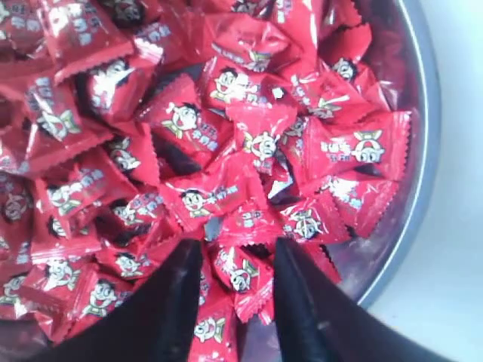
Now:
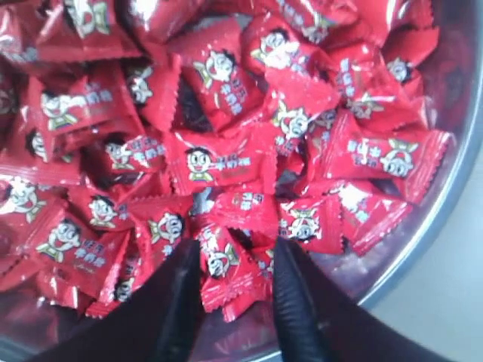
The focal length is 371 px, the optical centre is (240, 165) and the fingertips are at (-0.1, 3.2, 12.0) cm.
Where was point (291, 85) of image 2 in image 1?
[250, 116]
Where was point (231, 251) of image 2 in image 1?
[248, 265]
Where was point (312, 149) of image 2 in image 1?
[291, 158]
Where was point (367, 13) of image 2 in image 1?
[295, 36]
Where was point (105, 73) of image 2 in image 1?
[91, 156]
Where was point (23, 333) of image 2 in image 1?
out of view
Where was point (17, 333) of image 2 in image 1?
out of view
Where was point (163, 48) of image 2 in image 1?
[130, 122]
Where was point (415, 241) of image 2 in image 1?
[409, 214]
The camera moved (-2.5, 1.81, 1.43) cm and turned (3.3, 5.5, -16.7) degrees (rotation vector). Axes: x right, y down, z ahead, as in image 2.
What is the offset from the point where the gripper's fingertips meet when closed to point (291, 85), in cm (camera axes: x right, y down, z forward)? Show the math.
In image 1: (250, 116)
Lens distortion: small
Without the rotation = (250, 116) rotated by (-3.3, -5.5, 16.7) degrees = (225, 137)
Parallax in x = 225 − 291 = -66 px
Pixels from centre = 225 − 240 = -15 px
Depth = (focal length × move right − pixels from centre × move ahead) ÷ parallax = (371 × (-2.5) − (-15) × 1.43) ÷ (-66) = (-927.5 − (-21.45)) ÷ (-66) = -906.05 ÷ (-66) = 13.7 cm
Right of the camera = (x − centre x) × depth ÷ focal length = (291 − 240) × 13.7 ÷ 371 = 1.9 cm
Down from the camera = (y − centre y) × depth ÷ focal length = (85 − 165) × 13.7 ÷ 371 = -3.0 cm
Offset = (right, down, depth) − fingertips = (1.9, -3.0, 13.7) − (-0.1, 3.2, 12.0) = (2.0, -6.2, 1.7) cm
If I closed now, would that point be between the fingertips? no
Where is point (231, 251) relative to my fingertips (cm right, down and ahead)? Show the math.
In image 1: (248, 265)
Lens distortion: small
Without the rotation = (248, 265) rotated by (-3.3, -5.5, 16.7) degrees = (180, 282)
Parallax in x = 180 − 231 = -51 px
Pixels from centre = 180 − 240 = -60 px
Depth = (focal length × move right − pixels from centre × move ahead) ÷ parallax = (371 × (-2.5) − (-60) × 1.43) ÷ (-51) = (-927.5 − (-85.8)) ÷ (-51) = -841.7 ÷ (-51) = 16.5 cm
Right of the camera = (x − centre x) × depth ÷ focal length = (231 − 240) × 16.5 ÷ 371 = -0.4 cm
Down from the camera = (y − centre y) × depth ÷ focal length = (251 − 165) × 16.5 ÷ 371 = 3.8 cm
Offset = (right, down, depth) − fingertips = (-0.4, 3.8, 16.5) − (-0.1, 3.2, 12.0) = (-0.3, 0.6, 4.5) cm
If I closed now, would that point be between the fingertips? no
